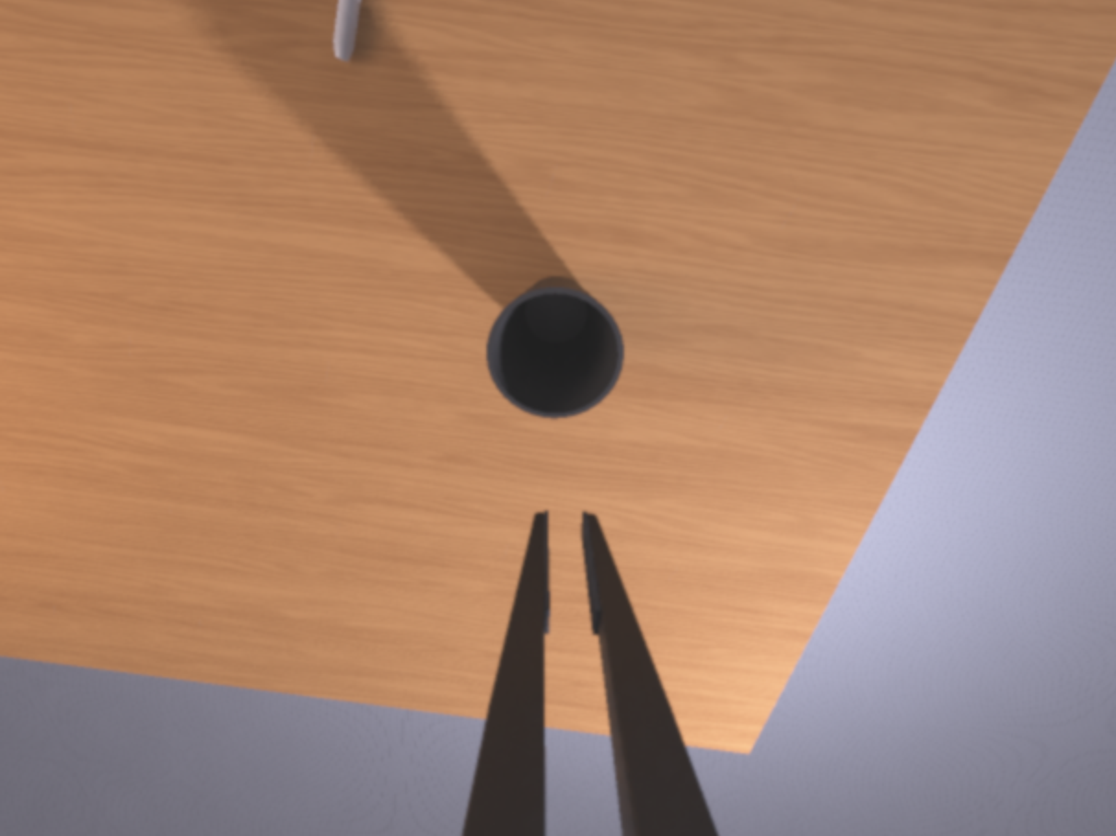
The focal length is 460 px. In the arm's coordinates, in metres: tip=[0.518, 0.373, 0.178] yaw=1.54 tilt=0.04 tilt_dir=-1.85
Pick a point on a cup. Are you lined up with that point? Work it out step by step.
Cup: at (555, 350)
Where the gripper would land: (561, 342)
Error right in the image ≈ -0.005 m
Error up in the image ≈ -0.002 m
Image right, in the arm's axes = (cos(yaw), sin(yaw)) = (cos(1.54), sin(1.54)) = (0.031, 1.000)
Image up, in the arm's axes = (-sin(yaw), cos(yaw)) = (-1.000, 0.031)
Move = error right × image right + error up × image up = -0.005 × (0.031, 1.000) + (-0.002) × (-1.000, 0.031) = (0.002, -0.005) m
Goal = tip + move = (0.518, 0.373) + (0.002, -0.005) = (0.520, 0.368) m
Distance to move = √(0.002² + (-0.005)²) = 0.005 m
Lined up (within 0.02 m)? 0.005 < 0.02, so yes
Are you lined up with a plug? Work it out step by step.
Plug: at (348, 10)
Where the gripper would land: (561, 342)
Error right in the image ≈ -0.127 m
Error up in the image ≈ 0.191 m
Image right, in the arm's axes = (cos(yaw), sin(yaw)) = (cos(1.54), sin(1.54)) = (0.031, 1.000)
Image up, in the arm's axes = (-sin(yaw), cos(yaw)) = (-1.000, 0.031)
Move = error right × image right + error up × image up = -0.127 × (0.031, 1.000) + 0.191 × (-1.000, 0.031) = (-0.195, -0.121) m
Goal = tip + move = (0.518, 0.373) + (-0.195, -0.121) = (0.323, 0.252) m
Distance to move = √((-0.195)² + (-0.121)²) = 0.229 m
Lined up (within 0.02 m)? 0.229 ≥ 0.02, so no
